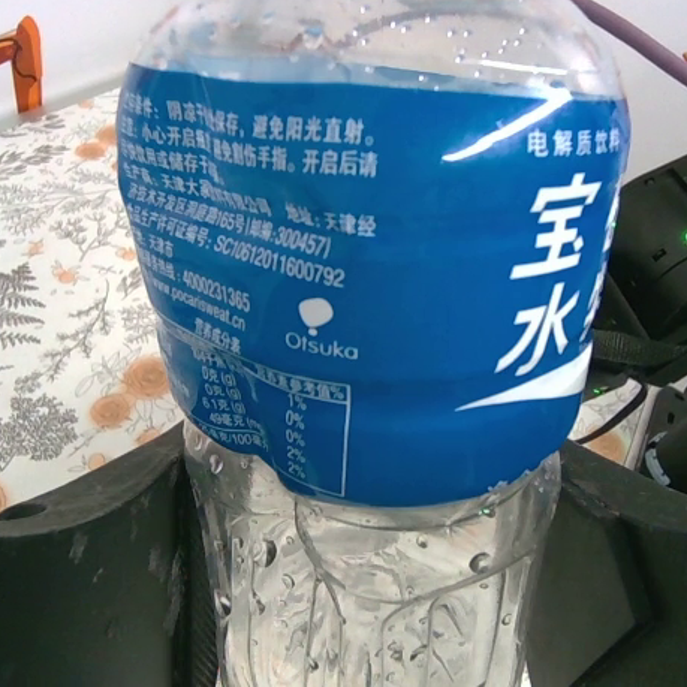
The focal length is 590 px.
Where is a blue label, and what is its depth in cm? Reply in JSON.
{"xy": [374, 259], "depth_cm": 6.3}
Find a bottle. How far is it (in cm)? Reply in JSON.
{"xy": [371, 162], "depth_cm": 6.0}
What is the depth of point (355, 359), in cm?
6.7
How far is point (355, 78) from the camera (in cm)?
6.0
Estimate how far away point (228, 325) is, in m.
0.072
